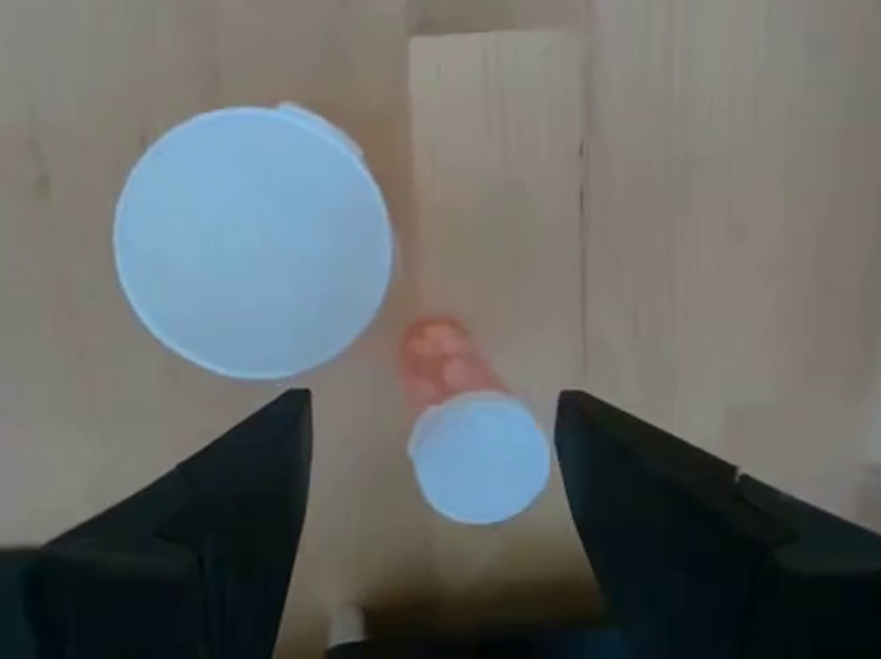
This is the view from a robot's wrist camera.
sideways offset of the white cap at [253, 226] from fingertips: left 3.1 centimetres
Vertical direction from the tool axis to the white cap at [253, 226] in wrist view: up
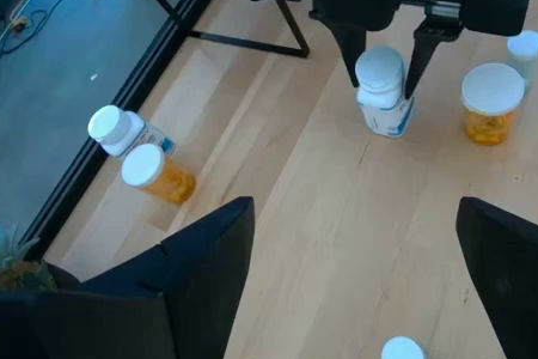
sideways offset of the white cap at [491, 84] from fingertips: right 12.4 centimetres
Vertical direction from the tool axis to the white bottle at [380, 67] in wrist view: up
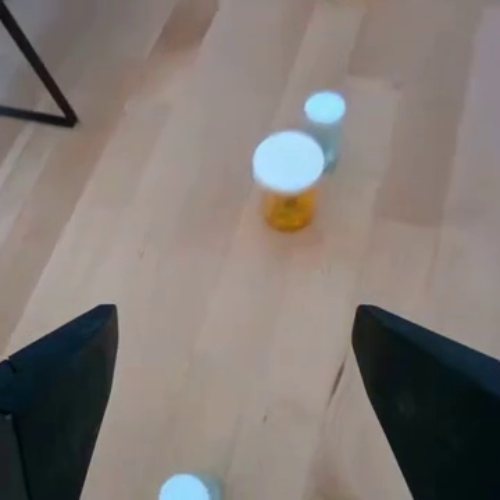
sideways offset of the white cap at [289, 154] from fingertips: right 5.2 centimetres
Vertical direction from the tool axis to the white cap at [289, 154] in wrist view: up
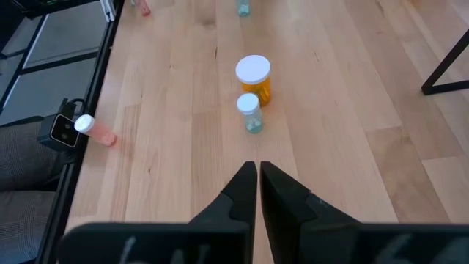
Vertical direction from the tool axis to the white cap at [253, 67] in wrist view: up
